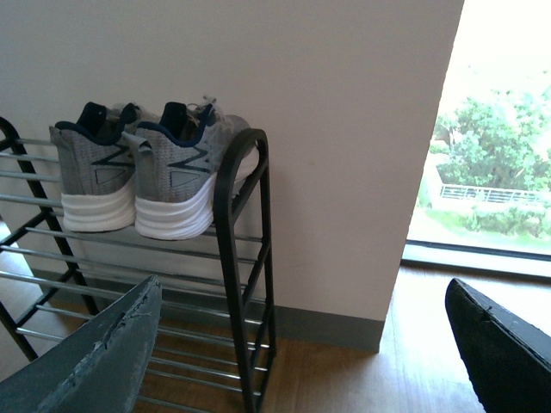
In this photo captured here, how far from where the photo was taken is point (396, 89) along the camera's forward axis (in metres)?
0.493

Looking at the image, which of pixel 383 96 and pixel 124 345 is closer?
pixel 124 345

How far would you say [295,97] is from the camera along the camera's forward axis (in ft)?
1.704

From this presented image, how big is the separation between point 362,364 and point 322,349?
0.098 m

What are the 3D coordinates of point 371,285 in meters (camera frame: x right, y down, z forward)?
(0.204, 0.159, 0.729)

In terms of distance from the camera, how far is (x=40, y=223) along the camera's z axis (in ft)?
2.300

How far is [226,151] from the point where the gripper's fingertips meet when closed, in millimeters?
282

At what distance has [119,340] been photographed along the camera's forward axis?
0.248ft

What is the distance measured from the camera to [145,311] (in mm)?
87

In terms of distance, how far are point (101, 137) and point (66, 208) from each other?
0.283 feet

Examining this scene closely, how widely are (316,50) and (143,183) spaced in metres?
0.308

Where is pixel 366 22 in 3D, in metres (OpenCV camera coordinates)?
(0.121, -0.252, 0.455)

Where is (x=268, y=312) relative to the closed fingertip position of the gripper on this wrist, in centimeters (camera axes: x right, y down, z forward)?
(-2.4, 19.3, 62.2)

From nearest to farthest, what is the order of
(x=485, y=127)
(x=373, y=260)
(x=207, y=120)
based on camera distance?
(x=207, y=120) < (x=373, y=260) < (x=485, y=127)

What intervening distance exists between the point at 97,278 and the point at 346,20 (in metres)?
0.756

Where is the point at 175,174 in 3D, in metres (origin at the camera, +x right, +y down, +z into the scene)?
(-0.098, -0.035, 0.333)

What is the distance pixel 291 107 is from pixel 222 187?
0.241m

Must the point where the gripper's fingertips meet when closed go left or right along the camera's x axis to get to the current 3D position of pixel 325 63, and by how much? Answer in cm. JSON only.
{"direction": "right", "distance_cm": 6.4}

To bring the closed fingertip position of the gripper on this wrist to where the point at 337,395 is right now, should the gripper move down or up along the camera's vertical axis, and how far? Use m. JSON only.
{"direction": "down", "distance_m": 0.380}

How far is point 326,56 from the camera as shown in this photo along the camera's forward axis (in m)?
0.484

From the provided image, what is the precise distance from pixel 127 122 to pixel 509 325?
15.27 inches

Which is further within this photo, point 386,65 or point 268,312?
point 268,312

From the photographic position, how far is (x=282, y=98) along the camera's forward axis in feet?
1.716

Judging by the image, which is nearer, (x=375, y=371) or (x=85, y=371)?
(x=85, y=371)

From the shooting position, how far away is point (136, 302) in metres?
0.083

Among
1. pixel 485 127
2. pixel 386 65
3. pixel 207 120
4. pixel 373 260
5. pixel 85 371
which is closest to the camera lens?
pixel 85 371

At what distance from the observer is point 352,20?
45.6cm
